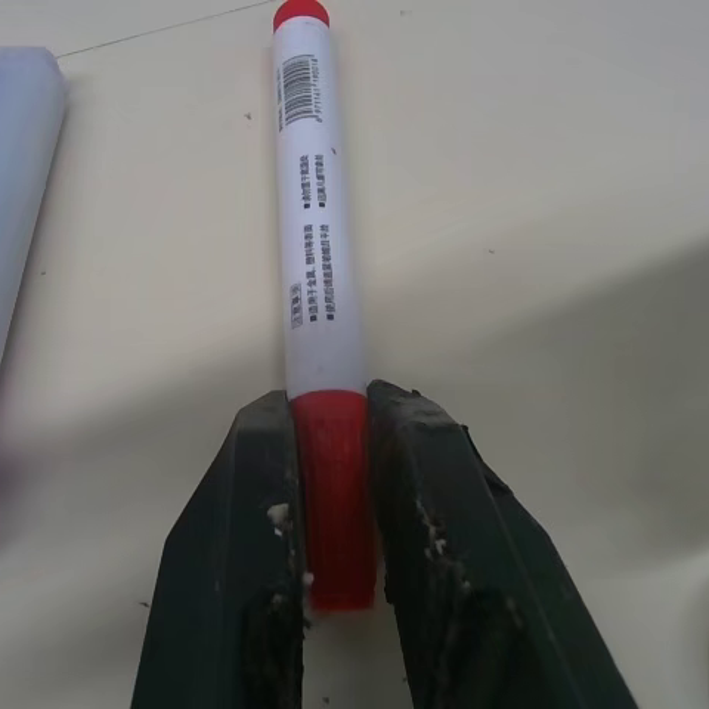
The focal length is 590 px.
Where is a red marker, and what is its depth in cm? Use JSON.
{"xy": [327, 383], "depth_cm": 9.7}
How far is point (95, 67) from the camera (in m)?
0.160
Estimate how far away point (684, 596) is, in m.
0.088
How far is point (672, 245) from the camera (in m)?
0.121
